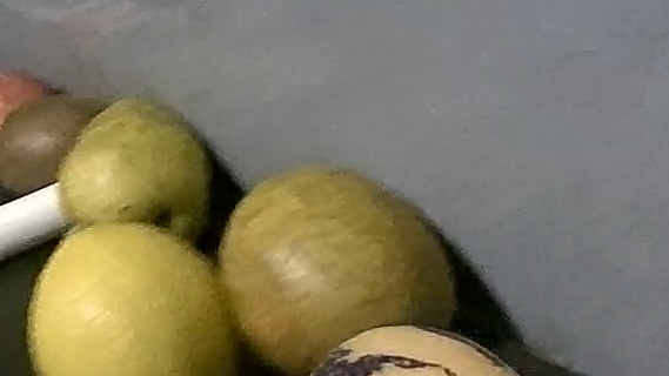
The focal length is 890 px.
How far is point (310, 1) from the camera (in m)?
0.20
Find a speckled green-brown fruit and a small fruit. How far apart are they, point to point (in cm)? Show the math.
Speckled green-brown fruit: pixel (322, 259), depth ~ 19.9 cm
Small fruit: pixel (126, 317), depth ~ 20.0 cm
Offset across the image ~ 4.9 cm
Depth offset = 20.0 - 19.9 = 0.1 cm
Straight-line distance = sqrt(offset across the image**2 + depth offset**2) = sqrt(4.9**2 + 0.1**2) = 4.9 cm
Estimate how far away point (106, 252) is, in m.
0.21
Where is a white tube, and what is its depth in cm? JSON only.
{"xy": [2, 233], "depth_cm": 34.4}
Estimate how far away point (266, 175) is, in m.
0.29
